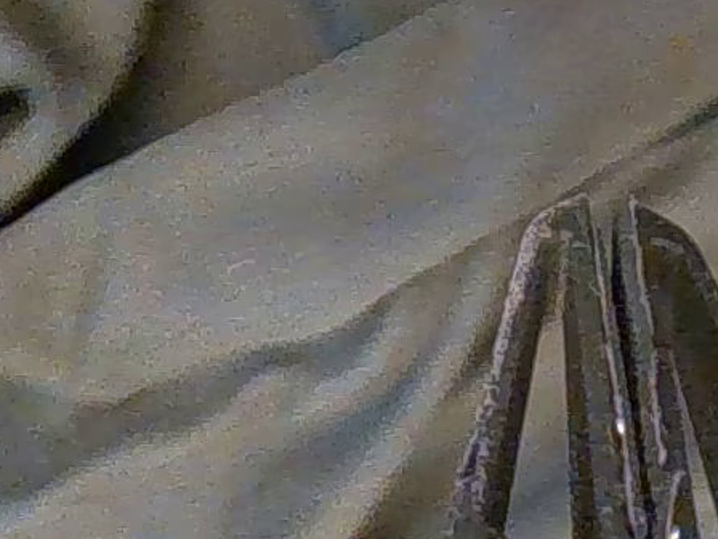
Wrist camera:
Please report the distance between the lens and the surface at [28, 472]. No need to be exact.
about 8 inches
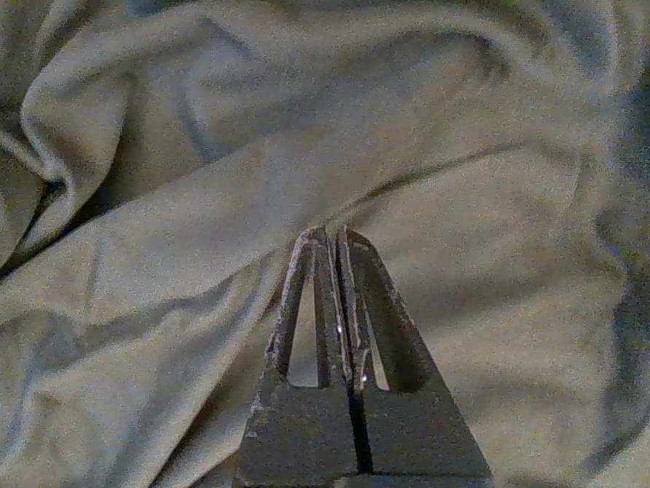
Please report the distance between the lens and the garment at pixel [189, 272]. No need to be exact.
about 7 inches
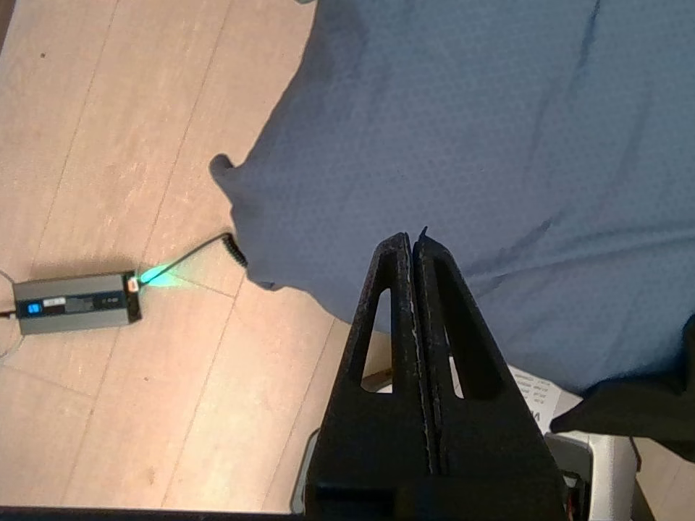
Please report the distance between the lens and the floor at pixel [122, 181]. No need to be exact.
about 40 inches
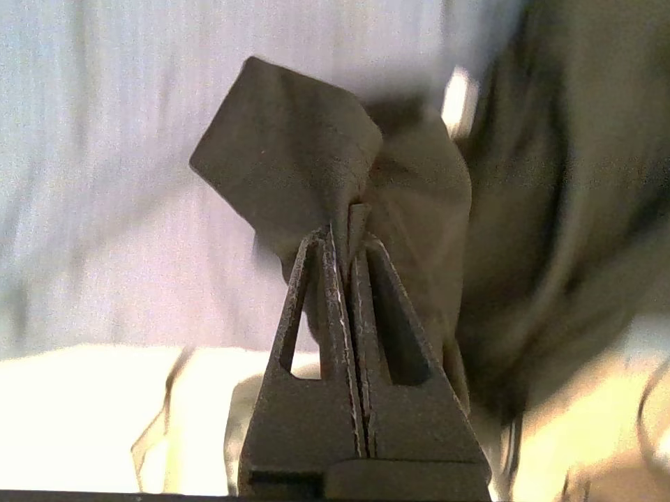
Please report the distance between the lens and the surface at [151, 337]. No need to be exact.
about 10 inches
